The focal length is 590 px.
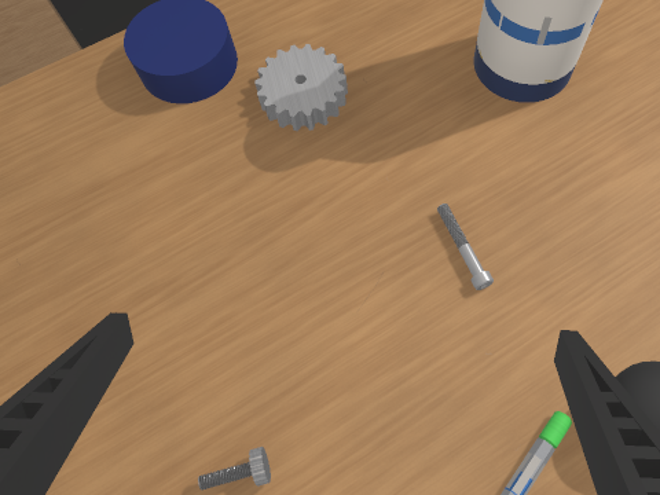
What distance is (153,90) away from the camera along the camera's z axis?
0.33 m

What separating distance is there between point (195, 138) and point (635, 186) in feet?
0.75

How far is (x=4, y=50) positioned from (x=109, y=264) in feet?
4.06

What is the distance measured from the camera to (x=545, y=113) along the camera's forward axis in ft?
1.01

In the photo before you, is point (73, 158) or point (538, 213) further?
point (73, 158)

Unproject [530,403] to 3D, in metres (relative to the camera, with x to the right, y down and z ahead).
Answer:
(0.086, 0.067, 0.248)

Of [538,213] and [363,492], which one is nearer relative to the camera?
[363,492]

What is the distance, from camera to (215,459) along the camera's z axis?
0.825ft

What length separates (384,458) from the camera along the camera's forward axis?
0.24m

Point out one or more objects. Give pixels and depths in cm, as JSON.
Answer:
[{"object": "bolt", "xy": [241, 472], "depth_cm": 23.9}, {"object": "cylinder", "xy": [182, 50], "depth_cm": 31.6}, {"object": "gear", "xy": [301, 87], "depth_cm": 31.2}]

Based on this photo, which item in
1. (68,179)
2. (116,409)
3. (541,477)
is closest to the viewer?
(541,477)

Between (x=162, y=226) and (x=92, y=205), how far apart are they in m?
0.04

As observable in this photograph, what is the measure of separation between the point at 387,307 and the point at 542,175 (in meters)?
0.11

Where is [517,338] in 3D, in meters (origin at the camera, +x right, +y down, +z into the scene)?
(0.085, 0.041, 0.259)

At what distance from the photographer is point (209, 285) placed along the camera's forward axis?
0.933ft

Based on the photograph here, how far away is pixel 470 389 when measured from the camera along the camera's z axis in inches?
9.94

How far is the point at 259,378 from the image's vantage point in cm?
26.4

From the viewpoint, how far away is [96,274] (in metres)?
0.29
